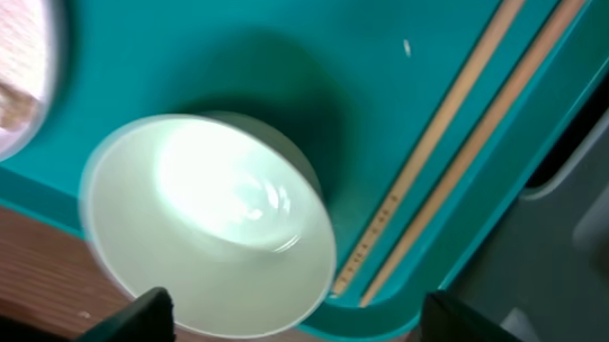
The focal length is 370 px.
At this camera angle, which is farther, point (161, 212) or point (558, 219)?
point (161, 212)

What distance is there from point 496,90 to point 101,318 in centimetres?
30.8

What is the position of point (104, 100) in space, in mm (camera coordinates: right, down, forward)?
(-110, -39, 198)

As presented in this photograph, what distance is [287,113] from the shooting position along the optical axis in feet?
0.61

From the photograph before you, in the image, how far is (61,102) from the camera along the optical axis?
0.20 metres

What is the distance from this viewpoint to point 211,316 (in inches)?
7.58

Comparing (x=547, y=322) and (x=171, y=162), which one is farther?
(x=171, y=162)

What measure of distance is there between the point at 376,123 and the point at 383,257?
79 millimetres

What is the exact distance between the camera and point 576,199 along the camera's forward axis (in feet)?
0.45

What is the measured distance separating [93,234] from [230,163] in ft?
0.24

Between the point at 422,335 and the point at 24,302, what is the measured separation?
323mm

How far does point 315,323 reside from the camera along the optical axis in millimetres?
223

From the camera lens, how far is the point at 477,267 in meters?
0.18

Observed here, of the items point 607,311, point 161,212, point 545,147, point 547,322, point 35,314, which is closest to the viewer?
point 607,311

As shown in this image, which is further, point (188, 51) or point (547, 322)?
point (188, 51)

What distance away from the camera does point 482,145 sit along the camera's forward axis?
0.17 metres

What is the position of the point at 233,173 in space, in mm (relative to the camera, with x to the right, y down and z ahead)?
(-38, 2, 197)

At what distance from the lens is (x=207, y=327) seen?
0.19m

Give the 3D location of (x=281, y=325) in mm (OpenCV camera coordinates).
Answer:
(-11, 77, 180)

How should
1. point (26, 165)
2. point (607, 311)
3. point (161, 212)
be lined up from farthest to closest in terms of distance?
point (26, 165), point (161, 212), point (607, 311)

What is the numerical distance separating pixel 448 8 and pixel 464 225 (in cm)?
10.3

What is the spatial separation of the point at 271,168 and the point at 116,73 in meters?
0.10

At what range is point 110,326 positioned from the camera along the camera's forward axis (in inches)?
2.70
